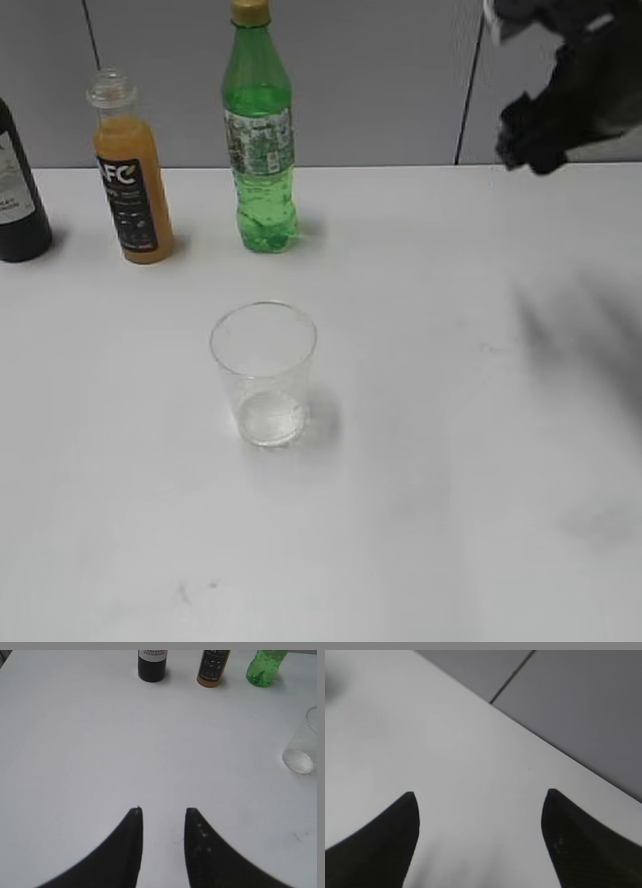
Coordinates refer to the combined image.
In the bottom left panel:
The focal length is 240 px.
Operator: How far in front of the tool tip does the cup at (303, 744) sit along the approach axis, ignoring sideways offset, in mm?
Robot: about 275 millimetres
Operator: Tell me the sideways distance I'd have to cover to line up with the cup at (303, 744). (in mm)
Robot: right 223 millimetres
